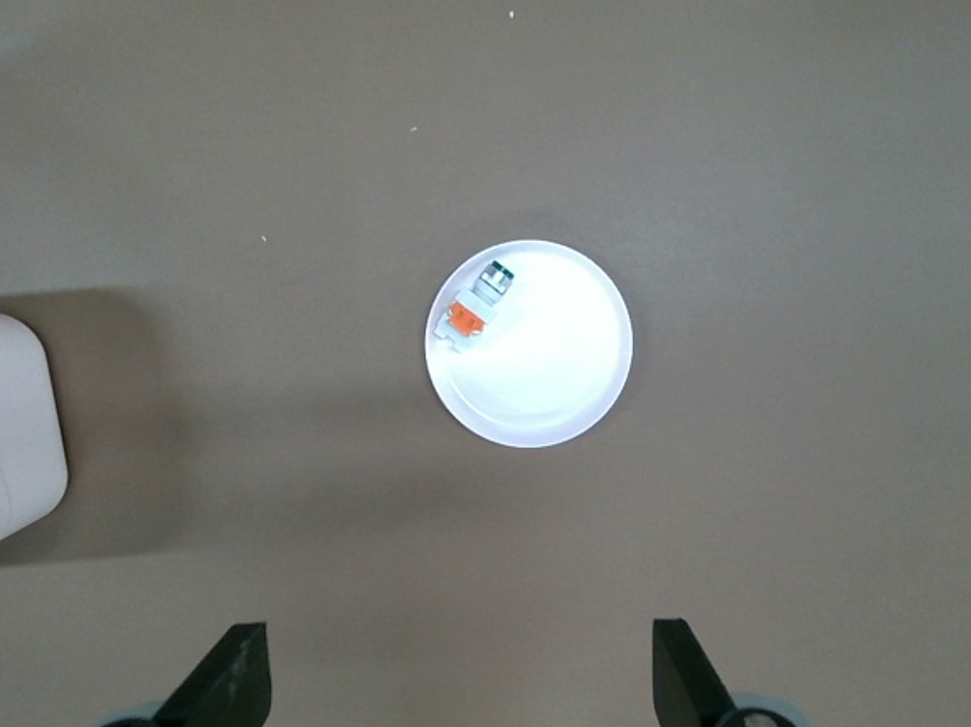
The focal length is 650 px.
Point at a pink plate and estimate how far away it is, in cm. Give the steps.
Position in the image: (542, 369)
Edge pixels: (424, 344), (631, 344)
Size in the image = 631 − 424 = 207 px
Physical size ≈ 18.6 cm
Distance = focal length × physical size ÷ size in the image = 650 × 18.6 ÷ 207 = 58.4 cm
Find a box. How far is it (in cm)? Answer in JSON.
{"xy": [4, 428], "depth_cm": 52.4}
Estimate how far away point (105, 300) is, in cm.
60.3
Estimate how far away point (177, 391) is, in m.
0.61
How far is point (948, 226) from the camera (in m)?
0.57
